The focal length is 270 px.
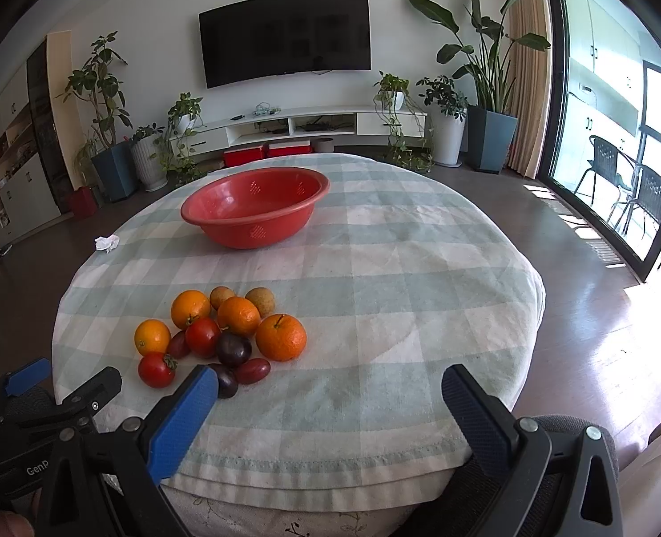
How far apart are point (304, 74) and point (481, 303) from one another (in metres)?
2.329

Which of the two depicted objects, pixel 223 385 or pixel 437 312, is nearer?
pixel 223 385

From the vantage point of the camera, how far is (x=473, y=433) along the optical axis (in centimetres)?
7.0

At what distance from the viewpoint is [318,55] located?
169.8cm

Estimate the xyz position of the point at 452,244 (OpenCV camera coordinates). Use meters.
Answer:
(0.151, -0.032, 0.316)

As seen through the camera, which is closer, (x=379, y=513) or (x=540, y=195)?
(x=379, y=513)

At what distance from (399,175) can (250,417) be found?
48.9 centimetres

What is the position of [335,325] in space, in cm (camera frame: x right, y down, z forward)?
(0.4, 4.8, 23.1)

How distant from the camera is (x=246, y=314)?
21.0 centimetres

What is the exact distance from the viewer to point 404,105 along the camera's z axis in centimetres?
181.8

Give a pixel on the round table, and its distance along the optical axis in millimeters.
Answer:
(417, 292), 256 millimeters

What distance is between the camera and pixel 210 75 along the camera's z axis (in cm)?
170.6

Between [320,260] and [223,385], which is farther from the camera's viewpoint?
[320,260]

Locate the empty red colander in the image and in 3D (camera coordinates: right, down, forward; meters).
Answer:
(257, 207), at (-0.114, -0.097, 0.411)

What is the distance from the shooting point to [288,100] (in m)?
1.978

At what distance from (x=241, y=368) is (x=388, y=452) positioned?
0.397 ft

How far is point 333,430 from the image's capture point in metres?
0.156

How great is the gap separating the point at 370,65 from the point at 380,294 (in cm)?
226.3

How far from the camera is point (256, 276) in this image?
0.288 metres
